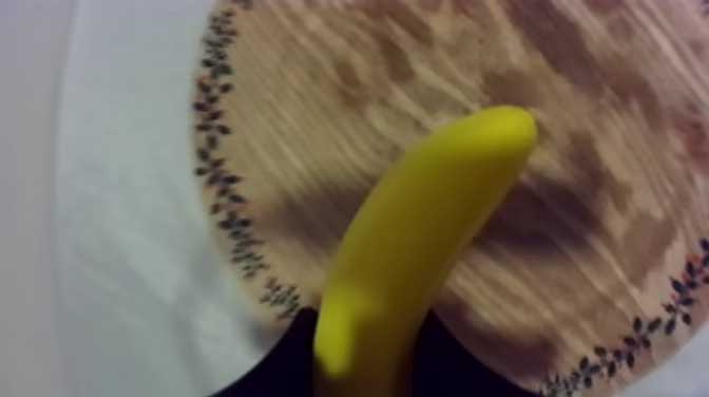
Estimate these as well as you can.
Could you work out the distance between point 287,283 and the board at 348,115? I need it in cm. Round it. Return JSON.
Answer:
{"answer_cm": 11}
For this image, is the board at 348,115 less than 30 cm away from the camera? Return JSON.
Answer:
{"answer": true}
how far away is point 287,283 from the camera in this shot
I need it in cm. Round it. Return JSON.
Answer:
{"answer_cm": 24}
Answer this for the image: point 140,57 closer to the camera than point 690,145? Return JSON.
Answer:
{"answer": false}
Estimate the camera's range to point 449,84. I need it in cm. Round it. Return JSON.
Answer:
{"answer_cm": 19}
